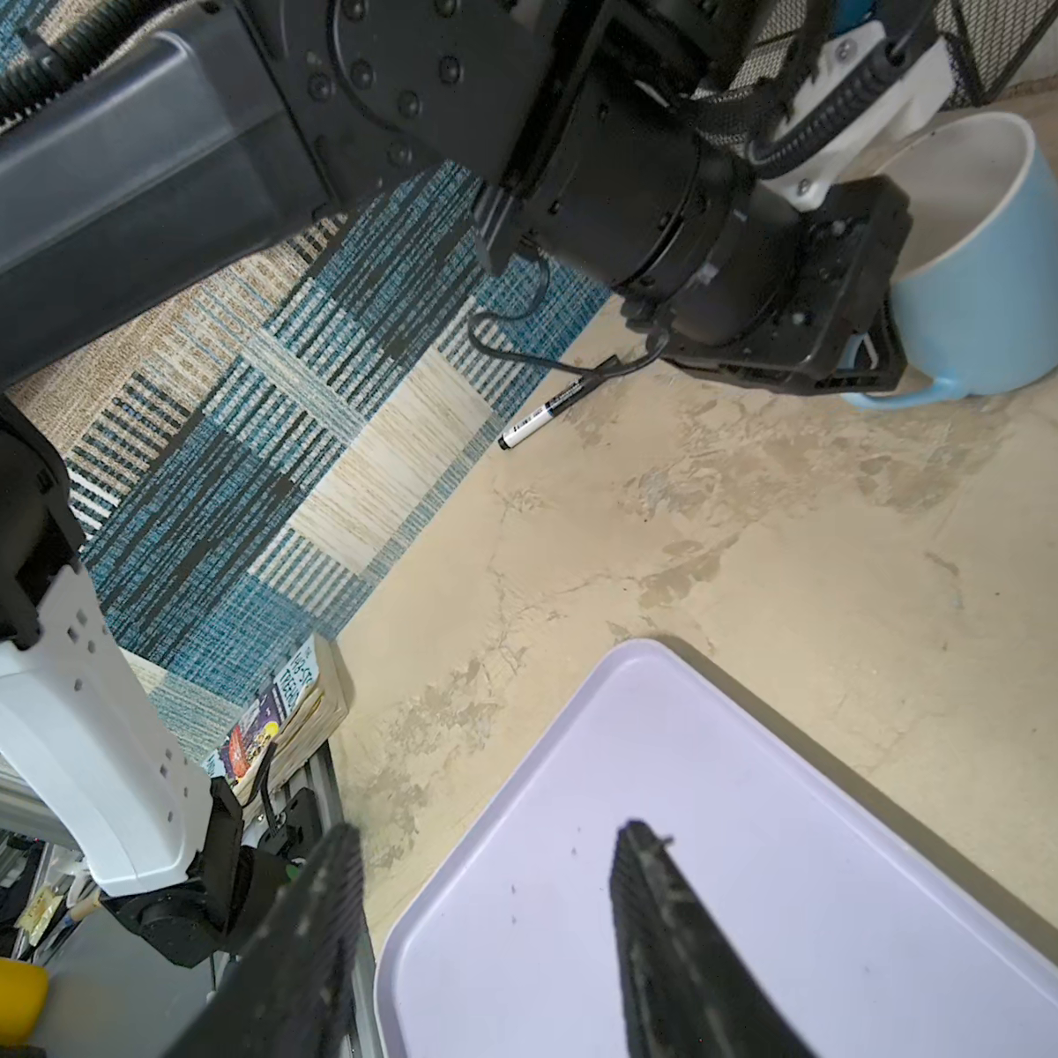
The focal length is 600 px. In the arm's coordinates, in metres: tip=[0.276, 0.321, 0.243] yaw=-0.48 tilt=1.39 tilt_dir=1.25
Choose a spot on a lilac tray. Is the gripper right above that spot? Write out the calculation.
Lilac tray: pixel (888, 967)
Going straight down, the gripper lands: below the image
Offset right in the image ≈ 0.009 m
Offset up in the image ≈ 0.027 m
Image right, in the arm's axes = (cos(yaw), sin(yaw)) = (cos(-0.48), sin(-0.48)) = (0.887, -0.462)
Image up, in the arm's axes = (-sin(yaw), cos(yaw)) = (0.462, 0.887)
Move = offset right × image right + offset up × image up = 0.009 × (0.887, -0.462) + 0.027 × (0.462, 0.887) = (0.020, 0.020) m
Goal = tip + move = (0.276, 0.321) + (0.020, 0.020) = (0.296, 0.341) m
Distance to move = √(0.020² + 0.020²) = 0.028 m
Lined up (within 0.02 m)? 0.028 ≥ 0.02, so no
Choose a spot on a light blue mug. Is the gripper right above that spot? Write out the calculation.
Light blue mug: pixel (987, 280)
Going straight down, the gripper lands: below the image
Offset right in the image ≈ 0.172 m
Offset up in the image ≈ 0.219 m
Image right, in the arm's axes = (cos(yaw), sin(yaw)) = (cos(-0.48), sin(-0.48)) = (0.887, -0.462)
Image up, in the arm's axes = (-sin(yaw), cos(yaw)) = (0.462, 0.887)
Move = offset right × image right + offset up × image up = 0.172 × (0.887, -0.462) + 0.219 × (0.462, 0.887) = (0.254, 0.115) m
Goal = tip + move = (0.276, 0.321) + (0.254, 0.115) = (0.530, 0.436) m
Distance to move = √(0.254² + 0.115²) = 0.279 m
Lined up (within 0.02 m)? 0.279 ≥ 0.02, so no
